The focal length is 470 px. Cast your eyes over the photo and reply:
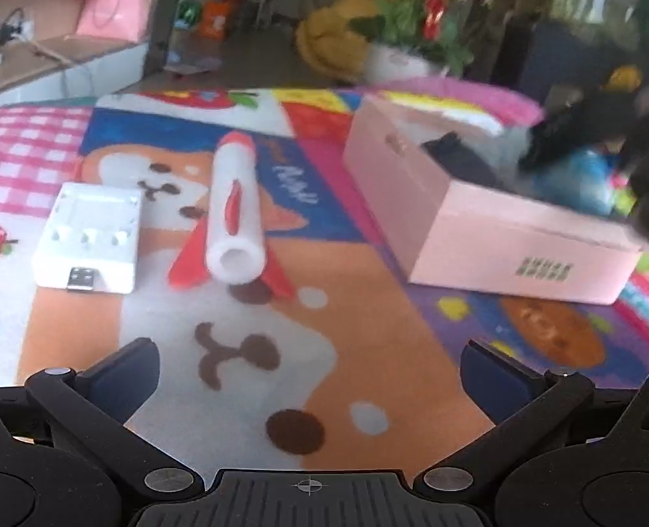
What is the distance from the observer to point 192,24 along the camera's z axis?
2624 millimetres

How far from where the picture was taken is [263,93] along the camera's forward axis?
1.726ft

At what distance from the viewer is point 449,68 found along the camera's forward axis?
3.936ft

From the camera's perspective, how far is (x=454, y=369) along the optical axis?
0.225 meters

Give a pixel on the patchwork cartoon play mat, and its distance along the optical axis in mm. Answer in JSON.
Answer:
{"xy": [370, 380], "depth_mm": 205}

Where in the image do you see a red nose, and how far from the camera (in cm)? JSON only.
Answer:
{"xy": [236, 138], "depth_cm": 33.2}

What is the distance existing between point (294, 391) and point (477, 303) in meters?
0.144

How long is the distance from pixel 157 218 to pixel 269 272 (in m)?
0.077

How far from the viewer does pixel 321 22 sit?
1.860 metres

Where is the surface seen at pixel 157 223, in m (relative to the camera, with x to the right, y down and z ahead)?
(-0.096, -0.023, 0.261)

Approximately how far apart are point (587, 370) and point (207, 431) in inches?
8.70

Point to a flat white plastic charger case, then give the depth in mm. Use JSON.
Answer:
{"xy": [88, 246], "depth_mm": 197}

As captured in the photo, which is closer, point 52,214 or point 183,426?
point 183,426

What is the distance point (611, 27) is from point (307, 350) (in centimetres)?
298.0

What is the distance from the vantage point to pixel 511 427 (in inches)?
2.93

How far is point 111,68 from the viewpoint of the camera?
1.788m

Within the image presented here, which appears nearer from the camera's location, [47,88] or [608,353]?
[608,353]

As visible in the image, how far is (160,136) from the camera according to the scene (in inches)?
14.24

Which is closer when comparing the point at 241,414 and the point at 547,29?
the point at 241,414

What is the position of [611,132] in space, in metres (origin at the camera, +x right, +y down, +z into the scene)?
(0.183, -0.079, 0.252)

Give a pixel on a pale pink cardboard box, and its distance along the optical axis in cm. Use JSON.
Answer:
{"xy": [497, 233], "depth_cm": 26.9}
